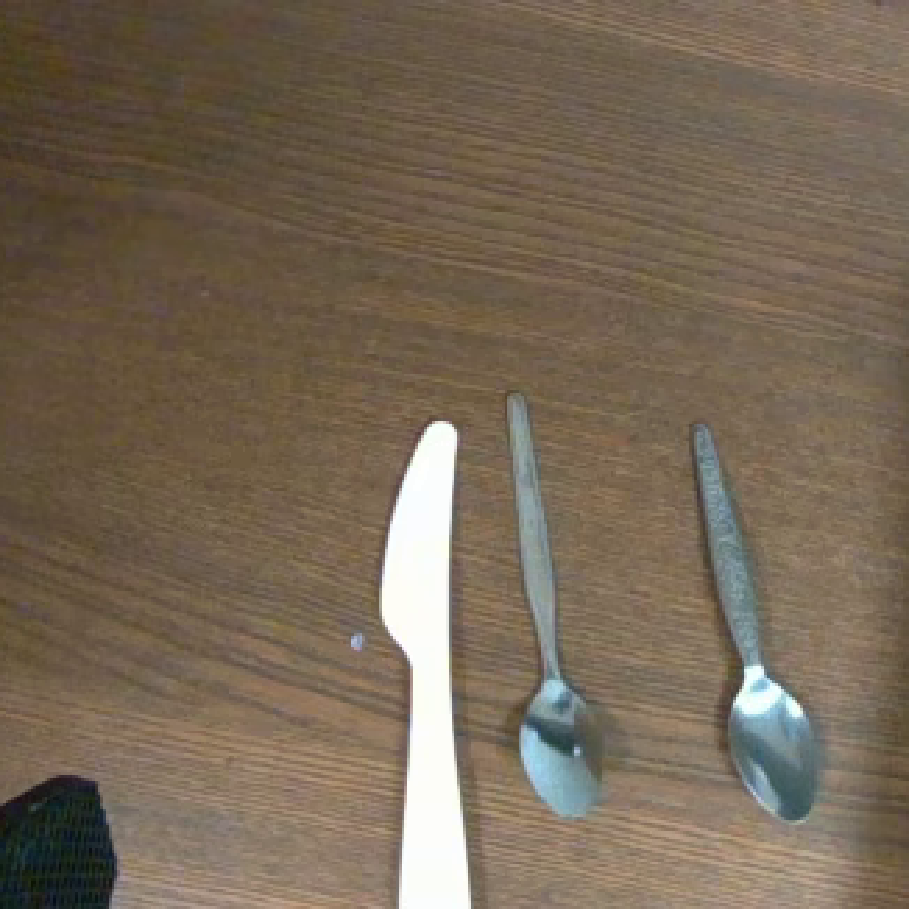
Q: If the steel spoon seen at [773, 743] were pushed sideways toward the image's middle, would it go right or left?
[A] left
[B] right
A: A
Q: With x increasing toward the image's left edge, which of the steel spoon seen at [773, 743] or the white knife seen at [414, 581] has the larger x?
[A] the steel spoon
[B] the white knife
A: B
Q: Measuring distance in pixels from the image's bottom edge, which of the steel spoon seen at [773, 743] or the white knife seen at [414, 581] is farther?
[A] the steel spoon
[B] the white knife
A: B
